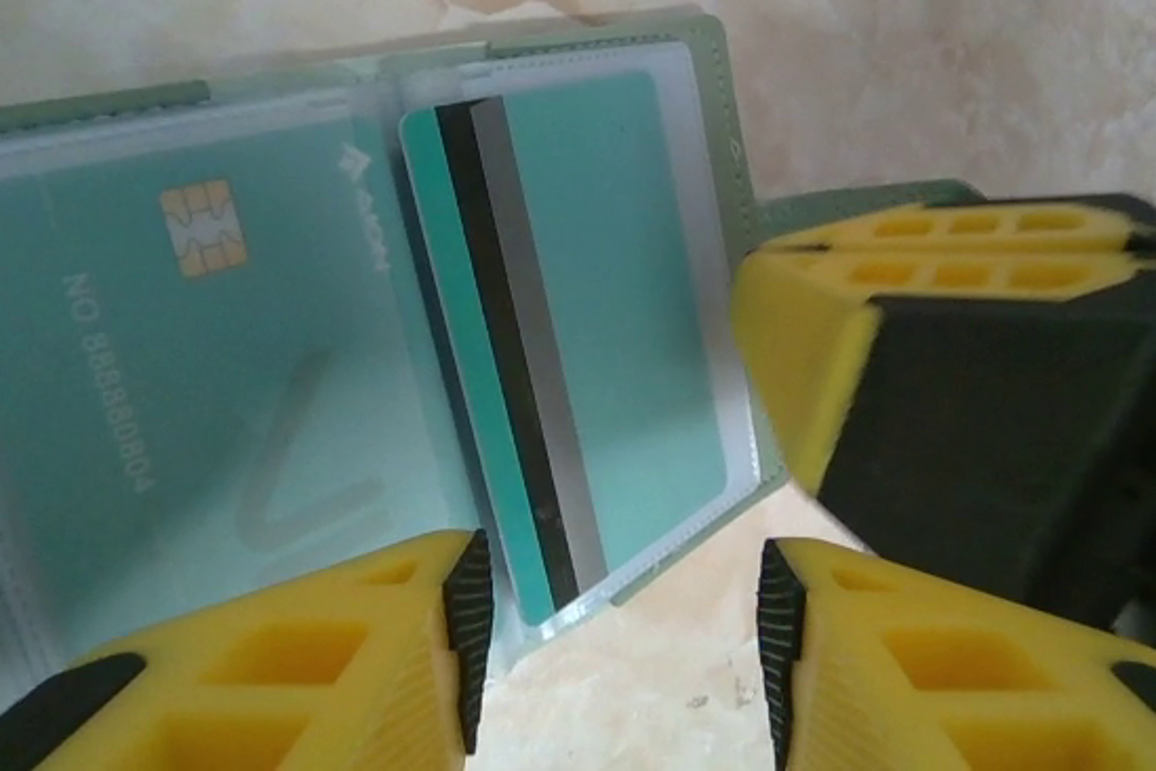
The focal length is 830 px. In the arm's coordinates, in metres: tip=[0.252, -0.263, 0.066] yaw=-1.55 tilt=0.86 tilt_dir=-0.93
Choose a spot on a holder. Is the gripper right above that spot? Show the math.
Holder: at (727, 182)
Spot straight below the gripper: (429, 497)
Error right in the image ≈ 0.069 m
Error up in the image ≈ 0.053 m
Image right, in the arm's axes = (cos(yaw), sin(yaw)) = (cos(-1.55), sin(-1.55)) = (0.021, -1.000)
Image up, in the arm's axes = (-sin(yaw), cos(yaw)) = (1.000, 0.021)
Move = error right × image right + error up × image up = 0.069 × (0.021, -1.000) + 0.053 × (1.000, 0.021) = (0.054, -0.068) m
Goal = tip + move = (0.252, -0.263) + (0.054, -0.068) = (0.306, -0.331) m
Distance to move = √(0.054² + (-0.068)²) = 0.087 m
Lined up (within 0.02 m)? 0.087 ≥ 0.02, so no
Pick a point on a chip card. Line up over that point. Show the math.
Chip card: at (192, 369)
Spot straight below the gripper: (429, 497)
Error right in the image ≈ -0.033 m
Error up in the image ≈ 0.022 m
Image right, in the arm's axes = (cos(yaw), sin(yaw)) = (cos(-1.55), sin(-1.55)) = (0.021, -1.000)
Image up, in the arm's axes = (-sin(yaw), cos(yaw)) = (1.000, 0.021)
Move = error right × image right + error up × image up = -0.033 × (0.021, -1.000) + 0.022 × (1.000, 0.021) = (0.021, 0.033) m
Goal = tip + move = (0.252, -0.263) + (0.021, 0.033) = (0.273, -0.230) m
Distance to move = √(0.021² + 0.033²) = 0.039 m
Already lined up (within 0.02 m)? 0.039 ≥ 0.02, so no
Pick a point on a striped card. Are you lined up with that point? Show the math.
Striped card: at (594, 369)
Spot straight below the gripper: (429, 497)
Error right in the image ≈ 0.032 m
Error up in the image ≈ 0.016 m
Image right, in the arm's axes = (cos(yaw), sin(yaw)) = (cos(-1.55), sin(-1.55)) = (0.021, -1.000)
Image up, in the arm's axes = (-sin(yaw), cos(yaw)) = (1.000, 0.021)
Move = error right × image right + error up × image up = 0.032 × (0.021, -1.000) + 0.016 × (1.000, 0.021) = (0.017, -0.032) m
Goal = tip + move = (0.252, -0.263) + (0.017, -0.032) = (0.269, -0.295) m
Distance to move = √(0.017² + (-0.032)²) = 0.036 m
Lined up (within 0.02 m)? 0.036 ≥ 0.02, so no
